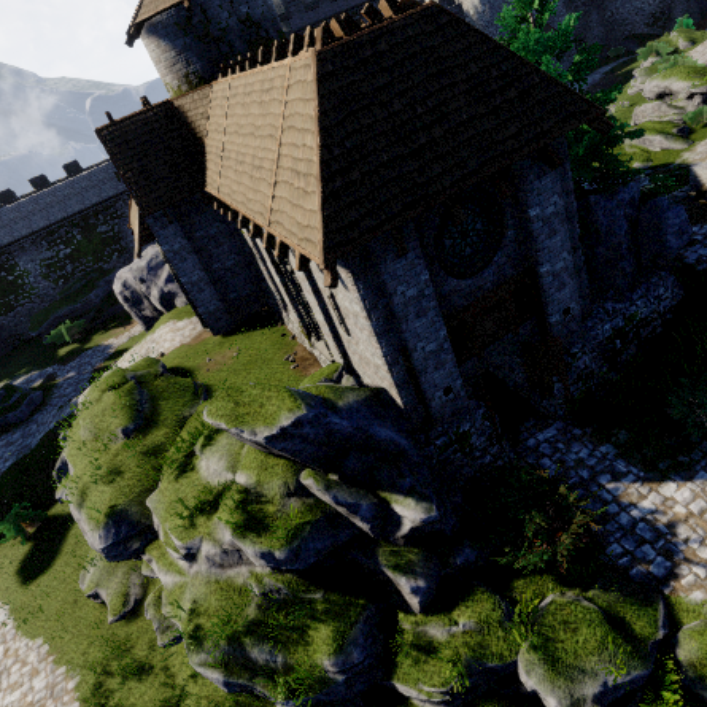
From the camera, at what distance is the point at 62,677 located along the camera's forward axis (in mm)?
16421

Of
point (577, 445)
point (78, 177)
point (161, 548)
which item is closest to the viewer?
point (577, 445)

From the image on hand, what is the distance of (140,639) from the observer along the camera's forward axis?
648 inches

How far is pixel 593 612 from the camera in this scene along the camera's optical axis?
405 inches

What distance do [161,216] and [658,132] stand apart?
24926 millimetres

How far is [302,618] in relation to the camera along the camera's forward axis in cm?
1155

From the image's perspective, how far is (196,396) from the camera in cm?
1793

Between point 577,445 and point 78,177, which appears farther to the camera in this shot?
point 78,177

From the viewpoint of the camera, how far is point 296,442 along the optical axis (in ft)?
36.0

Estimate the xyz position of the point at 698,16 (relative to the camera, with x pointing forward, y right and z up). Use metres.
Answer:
(48.54, 35.13, 34.44)

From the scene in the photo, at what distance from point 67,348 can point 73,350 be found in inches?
41.9

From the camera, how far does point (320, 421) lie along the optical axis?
35.8ft

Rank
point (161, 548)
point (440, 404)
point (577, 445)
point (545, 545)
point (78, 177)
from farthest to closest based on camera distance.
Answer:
point (78, 177) > point (161, 548) > point (577, 445) > point (440, 404) > point (545, 545)

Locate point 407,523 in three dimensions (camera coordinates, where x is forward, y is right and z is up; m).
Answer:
(11.18, 1.13, -3.50)

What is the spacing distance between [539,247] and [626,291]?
3.79 meters

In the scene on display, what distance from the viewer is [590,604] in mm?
10472

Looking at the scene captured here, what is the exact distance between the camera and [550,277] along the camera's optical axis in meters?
12.2

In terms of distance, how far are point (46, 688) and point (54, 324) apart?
3058cm

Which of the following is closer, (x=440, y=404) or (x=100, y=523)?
(x=440, y=404)

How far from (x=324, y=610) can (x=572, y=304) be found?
9.23 meters

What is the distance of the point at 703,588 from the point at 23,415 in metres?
33.3

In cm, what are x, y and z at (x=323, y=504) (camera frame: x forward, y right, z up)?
(1168, -68, -326)

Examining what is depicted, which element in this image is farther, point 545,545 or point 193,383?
point 193,383
